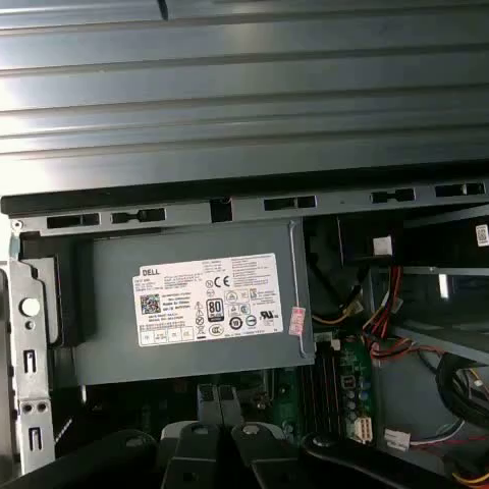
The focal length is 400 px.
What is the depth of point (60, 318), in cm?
20.2
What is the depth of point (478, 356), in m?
0.235
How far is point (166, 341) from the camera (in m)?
0.214
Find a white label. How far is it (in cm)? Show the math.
Location: (222, 297)
Edge pixels: (136, 307), (279, 293)
Size in pixels = √((279 - 136)² + (307 - 293)²) = 144 px
True size ≈ 7.7 cm
Depth = focal length × true size / size in pixels = 400 × 7.7 / 144 = 21.4 cm
